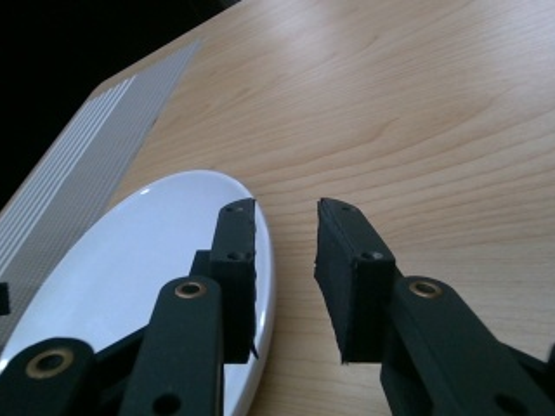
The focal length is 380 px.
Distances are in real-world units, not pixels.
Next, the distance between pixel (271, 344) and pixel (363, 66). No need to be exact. 0.19m.
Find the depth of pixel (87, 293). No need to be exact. 0.25m.
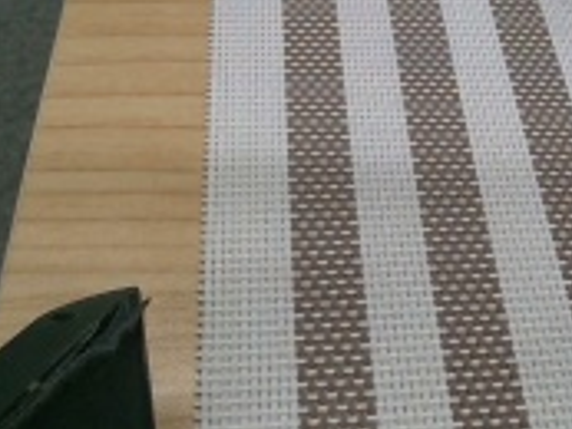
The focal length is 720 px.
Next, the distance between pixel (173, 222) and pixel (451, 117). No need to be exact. 0.06m.
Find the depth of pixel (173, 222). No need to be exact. 0.13m.
